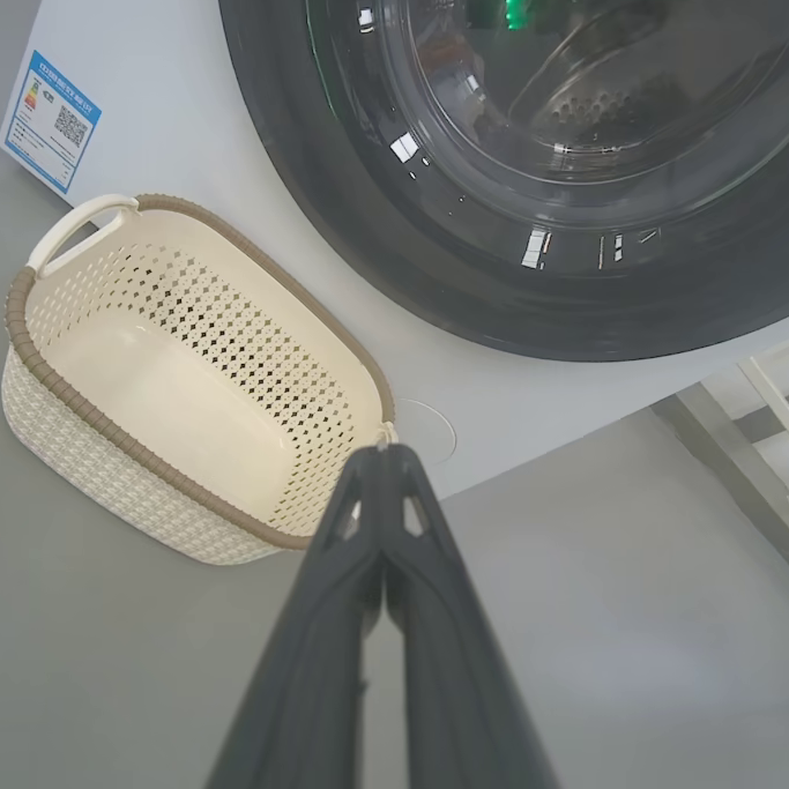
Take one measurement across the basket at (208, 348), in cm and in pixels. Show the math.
Physical size ~ 23.3 cm
Endpoints: (90, 497), (274, 266)
Size in pixels = sqrt((274 - 90)**2 + (497 - 266)**2) = 295 px
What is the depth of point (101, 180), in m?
0.487
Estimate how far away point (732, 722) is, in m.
0.927
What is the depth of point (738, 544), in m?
1.355
